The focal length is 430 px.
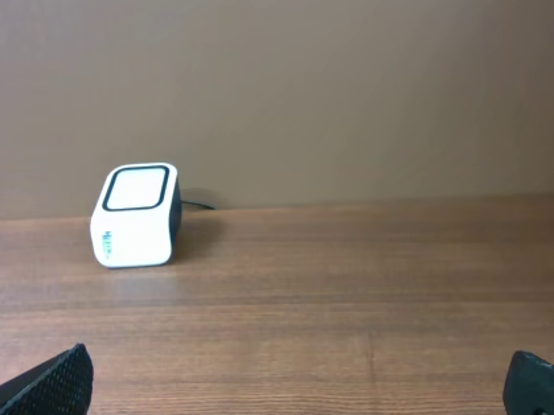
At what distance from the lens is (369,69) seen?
0.555 meters

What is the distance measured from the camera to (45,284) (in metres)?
0.484

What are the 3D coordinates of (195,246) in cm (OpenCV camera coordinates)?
(-10.1, 4.9, 54.0)

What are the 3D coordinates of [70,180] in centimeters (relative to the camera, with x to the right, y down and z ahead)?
(-29.7, -3.9, 63.5)

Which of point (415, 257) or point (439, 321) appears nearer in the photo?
point (439, 321)

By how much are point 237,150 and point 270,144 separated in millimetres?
47

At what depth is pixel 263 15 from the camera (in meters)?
0.535

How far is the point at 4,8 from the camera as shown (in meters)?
0.542

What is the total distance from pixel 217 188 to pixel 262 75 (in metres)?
0.173

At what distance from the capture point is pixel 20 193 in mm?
645

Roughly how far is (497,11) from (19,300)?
2.119ft

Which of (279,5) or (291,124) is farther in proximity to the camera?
(291,124)

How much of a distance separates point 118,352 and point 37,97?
0.389 meters

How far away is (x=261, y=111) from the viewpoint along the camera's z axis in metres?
0.584

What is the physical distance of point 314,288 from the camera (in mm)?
441

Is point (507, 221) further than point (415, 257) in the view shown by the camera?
Yes

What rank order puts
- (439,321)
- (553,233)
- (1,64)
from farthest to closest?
(1,64)
(553,233)
(439,321)

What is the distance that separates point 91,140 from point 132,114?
7.3 centimetres

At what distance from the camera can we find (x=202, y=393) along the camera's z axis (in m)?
0.326

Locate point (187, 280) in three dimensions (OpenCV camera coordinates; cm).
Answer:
(-9.7, 8.0, 47.2)

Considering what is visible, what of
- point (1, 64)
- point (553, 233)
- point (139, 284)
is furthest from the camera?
point (1, 64)

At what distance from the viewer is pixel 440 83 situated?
56.0cm

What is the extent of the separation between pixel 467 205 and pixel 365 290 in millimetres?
260
